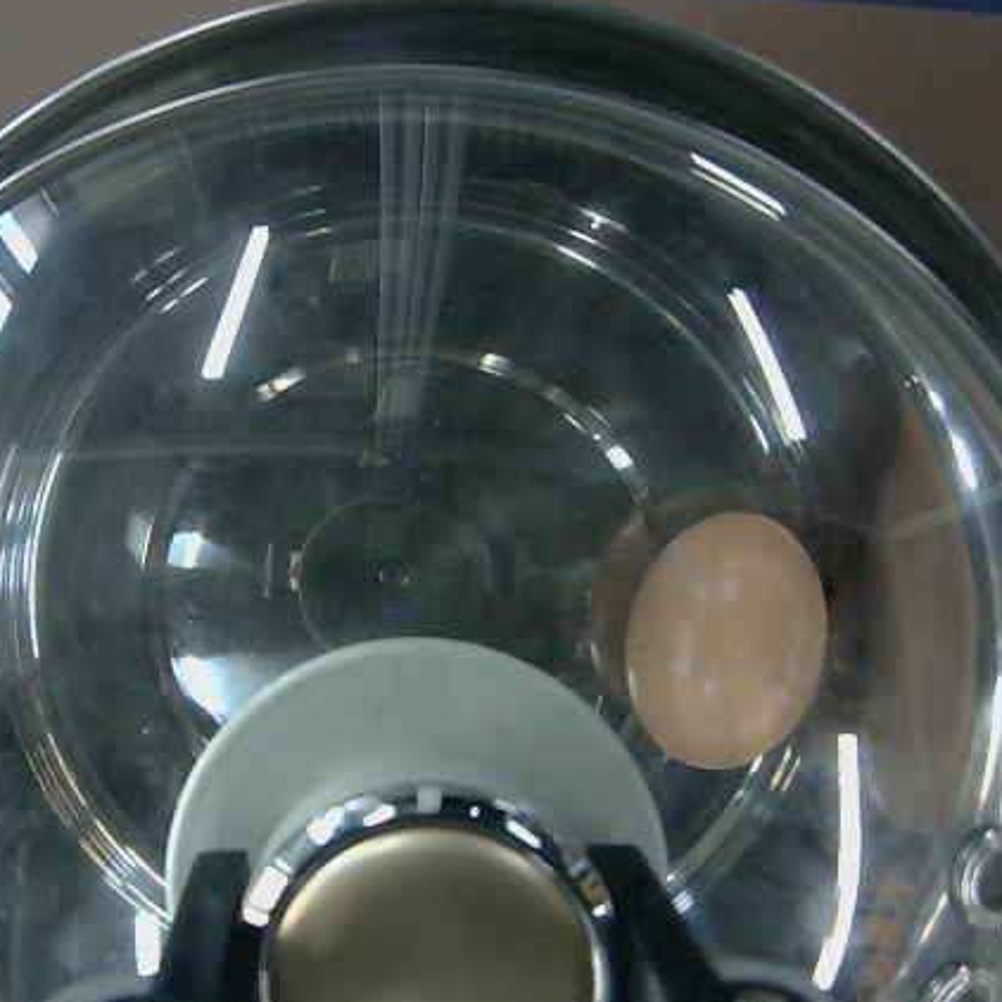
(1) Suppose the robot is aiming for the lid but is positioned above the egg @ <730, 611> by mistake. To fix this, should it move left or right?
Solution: Left
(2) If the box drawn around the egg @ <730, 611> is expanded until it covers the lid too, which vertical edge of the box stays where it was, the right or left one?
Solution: Right
